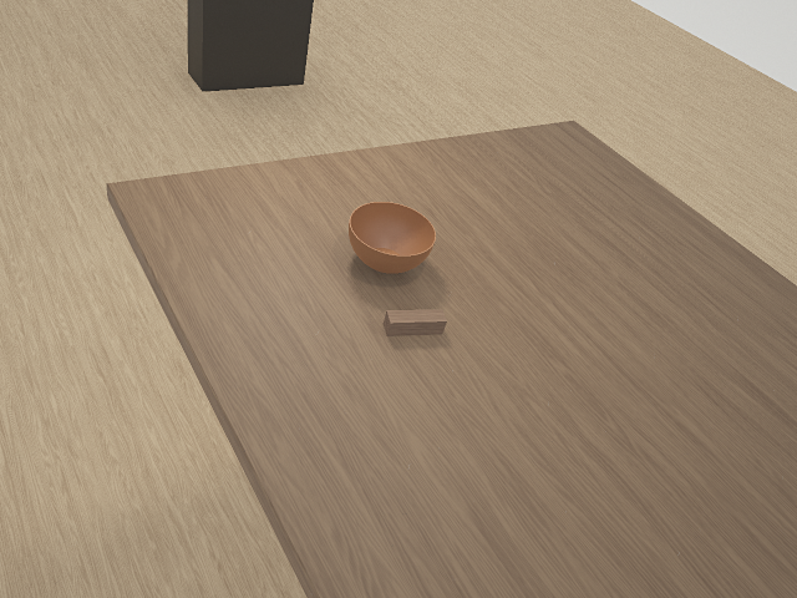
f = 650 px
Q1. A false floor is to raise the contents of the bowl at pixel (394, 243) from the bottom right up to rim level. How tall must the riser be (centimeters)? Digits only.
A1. 6

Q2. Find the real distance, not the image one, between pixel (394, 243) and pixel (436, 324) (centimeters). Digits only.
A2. 17

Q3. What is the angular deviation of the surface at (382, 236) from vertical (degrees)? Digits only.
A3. 46

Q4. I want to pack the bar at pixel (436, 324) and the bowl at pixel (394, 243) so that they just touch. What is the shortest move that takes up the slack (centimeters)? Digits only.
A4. 7

